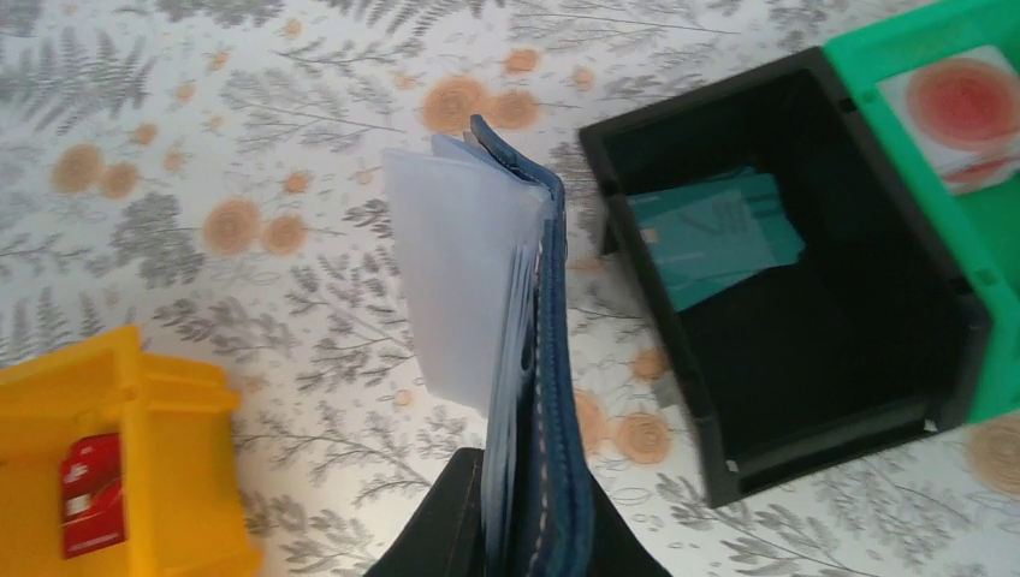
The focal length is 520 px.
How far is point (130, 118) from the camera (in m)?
0.388
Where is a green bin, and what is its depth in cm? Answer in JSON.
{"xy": [915, 35], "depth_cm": 24.0}
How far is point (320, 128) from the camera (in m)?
0.360
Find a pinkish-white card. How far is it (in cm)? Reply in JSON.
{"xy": [968, 102], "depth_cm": 25.6}
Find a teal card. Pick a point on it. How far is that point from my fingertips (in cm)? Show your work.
Where the fingertips would meet: pixel (522, 476), depth ≈ 9.5 cm
Teal card: pixel (716, 247), depth ≈ 27.8 cm
Forward = object depth - fingertip depth = 27.8 - 9.5 = 18.3 cm
Right of the fingertips ≈ 10.8 cm
Down from the fingertips ≈ -5.9 cm
Straight-line distance = √(forward² + right² + down²) = √(18.3² + 10.8² + (-5.9)²) = 22.1 cm
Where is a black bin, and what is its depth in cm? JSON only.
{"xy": [830, 447], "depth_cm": 23.1}
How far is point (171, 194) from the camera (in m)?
0.363
